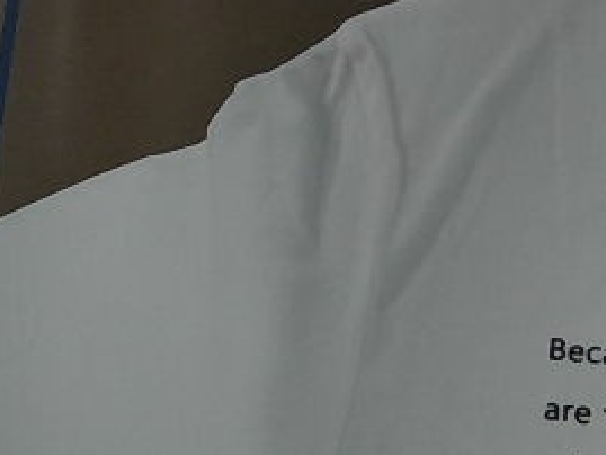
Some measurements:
Question: Taking 20 centimeters as the threshold, is the point at (593, 226) beyond it from the camera?
Answer: Yes

Question: Is the point at (350, 370) less than 70 centimeters away from where the picture was taken?
Answer: Yes

Question: In this picture, how far from the camera is the point at (487, 408)?
Answer: 41.0 centimeters

Question: which is deeper the point at (230, 325) or the point at (97, 55)
Answer: The point at (97, 55)

Question: How far does the point at (350, 370) sit from the point at (131, 192)?
Answer: 14.6 centimeters

